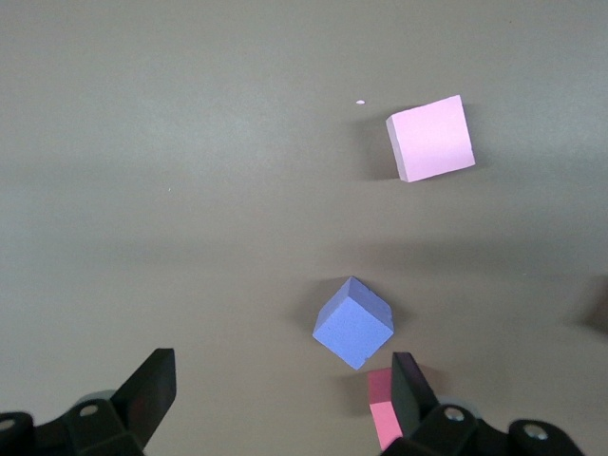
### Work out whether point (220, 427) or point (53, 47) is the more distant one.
point (220, 427)

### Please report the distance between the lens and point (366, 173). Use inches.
15.5 inches

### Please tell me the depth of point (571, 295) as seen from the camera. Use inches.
15.5 inches

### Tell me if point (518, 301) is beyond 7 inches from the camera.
yes

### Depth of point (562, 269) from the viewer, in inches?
15.3 inches

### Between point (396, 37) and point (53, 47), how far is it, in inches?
14.7 inches

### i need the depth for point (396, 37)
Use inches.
14.2 inches

